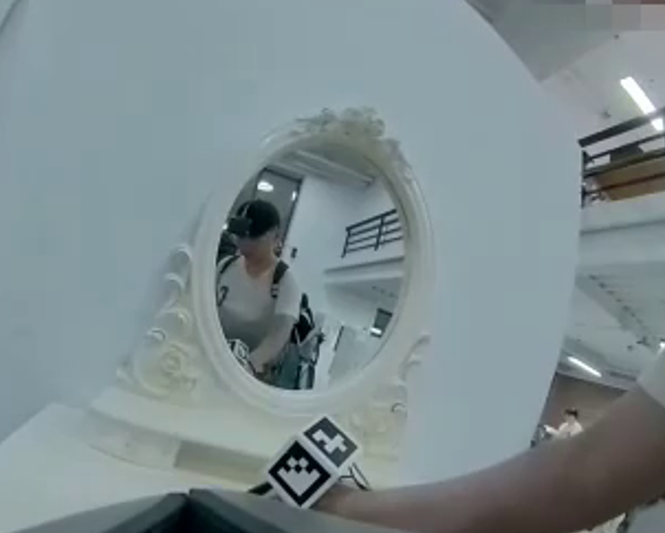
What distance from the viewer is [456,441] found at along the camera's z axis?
903mm

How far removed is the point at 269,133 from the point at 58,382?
2.477ft

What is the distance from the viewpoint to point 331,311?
80.2 centimetres

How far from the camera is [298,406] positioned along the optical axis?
0.71 metres

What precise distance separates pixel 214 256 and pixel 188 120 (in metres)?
0.33

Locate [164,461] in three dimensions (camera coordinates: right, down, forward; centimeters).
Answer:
(-28.1, 35.6, 48.1)

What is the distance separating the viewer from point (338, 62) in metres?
0.85

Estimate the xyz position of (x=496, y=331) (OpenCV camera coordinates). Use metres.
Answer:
(0.468, 0.165, 0.975)

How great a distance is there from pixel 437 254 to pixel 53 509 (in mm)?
943

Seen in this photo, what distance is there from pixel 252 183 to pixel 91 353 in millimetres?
532

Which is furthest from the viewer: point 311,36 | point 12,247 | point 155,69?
point 311,36

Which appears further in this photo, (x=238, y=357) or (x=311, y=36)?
(x=311, y=36)

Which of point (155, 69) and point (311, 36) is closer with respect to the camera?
point (155, 69)

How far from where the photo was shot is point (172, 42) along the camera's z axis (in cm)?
71.0

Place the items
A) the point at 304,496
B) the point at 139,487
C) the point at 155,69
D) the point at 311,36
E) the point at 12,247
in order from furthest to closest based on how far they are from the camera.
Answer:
the point at 311,36 > the point at 155,69 > the point at 12,247 > the point at 139,487 > the point at 304,496

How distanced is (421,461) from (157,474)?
69.2cm

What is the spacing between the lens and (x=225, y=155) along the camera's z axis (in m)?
0.72

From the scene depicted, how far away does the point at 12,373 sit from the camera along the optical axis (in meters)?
0.49

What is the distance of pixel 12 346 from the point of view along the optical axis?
0.50 m

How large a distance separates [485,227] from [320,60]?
23.75 inches

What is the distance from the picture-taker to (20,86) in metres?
0.56

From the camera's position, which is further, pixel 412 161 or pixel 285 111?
pixel 412 161

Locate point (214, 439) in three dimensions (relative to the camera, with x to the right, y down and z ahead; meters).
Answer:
(-0.194, 0.315, 0.526)
